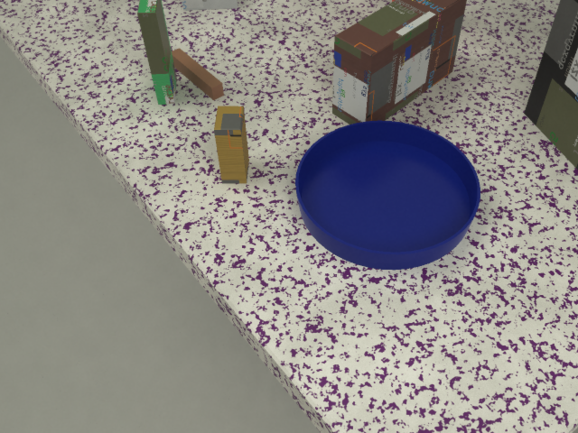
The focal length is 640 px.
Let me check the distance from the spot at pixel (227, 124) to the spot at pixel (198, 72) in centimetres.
14.3
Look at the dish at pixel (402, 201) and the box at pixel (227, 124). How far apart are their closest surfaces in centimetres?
4.3
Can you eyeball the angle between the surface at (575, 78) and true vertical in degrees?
0
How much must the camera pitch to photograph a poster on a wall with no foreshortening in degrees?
49
